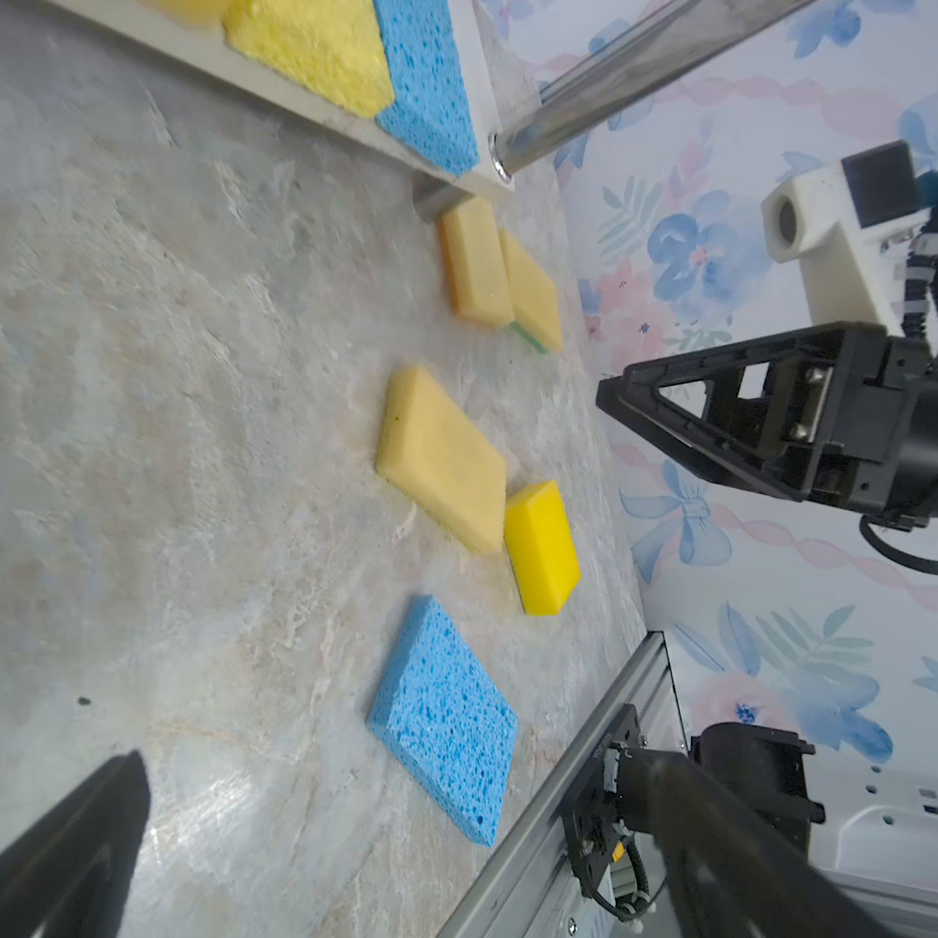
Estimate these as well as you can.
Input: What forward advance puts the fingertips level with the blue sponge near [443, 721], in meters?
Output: 0.139 meters.
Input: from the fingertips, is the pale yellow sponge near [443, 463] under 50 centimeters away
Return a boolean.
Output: True
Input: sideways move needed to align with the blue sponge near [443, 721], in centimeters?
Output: 2.8 centimeters right.
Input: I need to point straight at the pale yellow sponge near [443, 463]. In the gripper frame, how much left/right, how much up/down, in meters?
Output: 0.032 meters right, then 0.045 meters down.
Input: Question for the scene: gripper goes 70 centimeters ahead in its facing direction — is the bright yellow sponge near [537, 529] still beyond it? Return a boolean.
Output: False
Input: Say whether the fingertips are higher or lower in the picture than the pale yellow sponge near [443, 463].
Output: Lower.
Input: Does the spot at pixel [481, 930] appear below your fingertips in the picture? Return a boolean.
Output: True.
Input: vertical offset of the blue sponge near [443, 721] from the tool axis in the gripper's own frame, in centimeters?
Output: 14.9 centimeters down.
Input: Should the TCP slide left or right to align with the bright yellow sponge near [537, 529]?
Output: Right.
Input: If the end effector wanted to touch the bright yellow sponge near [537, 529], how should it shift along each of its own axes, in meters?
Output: 0.110 meters right, then 0.120 meters down, then 0.276 meters forward.
